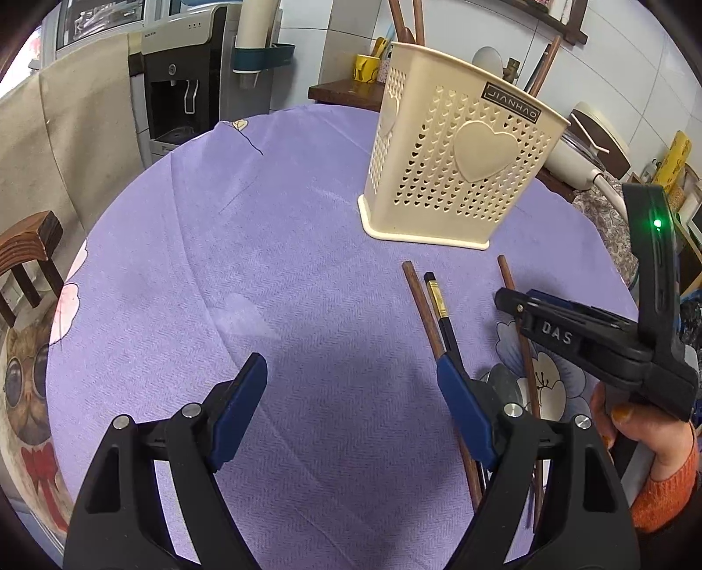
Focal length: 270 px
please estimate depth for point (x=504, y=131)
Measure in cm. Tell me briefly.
In this image, the depth of point (x=504, y=131) is roughly 14.5cm.

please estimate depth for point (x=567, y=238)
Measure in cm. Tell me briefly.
In this image, the depth of point (x=567, y=238) is roughly 31.4cm.

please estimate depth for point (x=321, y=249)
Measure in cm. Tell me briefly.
In this image, the depth of point (x=321, y=249) is roughly 20.4cm.

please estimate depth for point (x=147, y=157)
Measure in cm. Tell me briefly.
In this image, the depth of point (x=147, y=157) is roughly 64.8cm.

